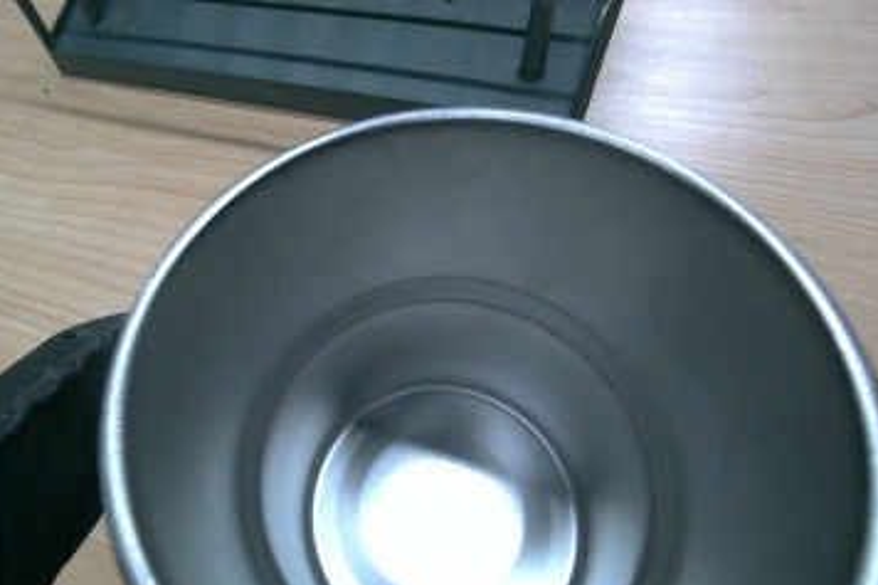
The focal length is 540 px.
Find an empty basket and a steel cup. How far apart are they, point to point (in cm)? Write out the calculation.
Empty basket: at (334, 48), depth ≈ 20.2 cm
Steel cup: at (482, 408), depth ≈ 12.9 cm
Offset across the image ≈ 12.7 cm
Depth offset = 20.2 − 12.9 = 7.3 cm
Straight-line distance = √(offset across the image² + depth offset²) = √(12.7² + 7.3²) = 14.6 cm
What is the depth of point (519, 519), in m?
0.120
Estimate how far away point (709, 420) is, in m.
0.074
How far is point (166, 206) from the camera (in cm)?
19.4
